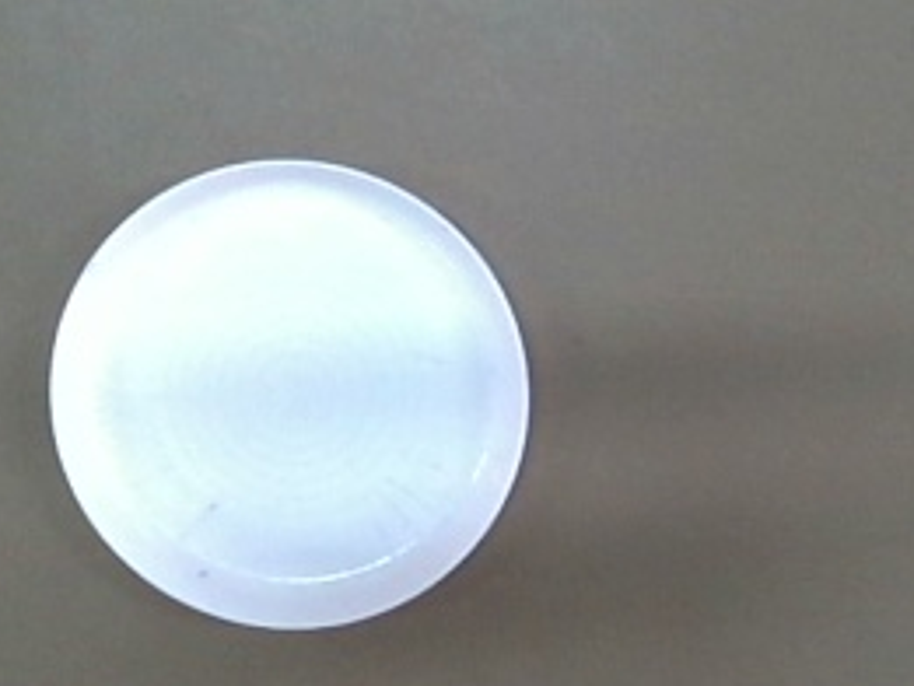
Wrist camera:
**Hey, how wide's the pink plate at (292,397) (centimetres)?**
My estimate is 18.7 centimetres.

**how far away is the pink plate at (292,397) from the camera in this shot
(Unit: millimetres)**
That's 542 millimetres.

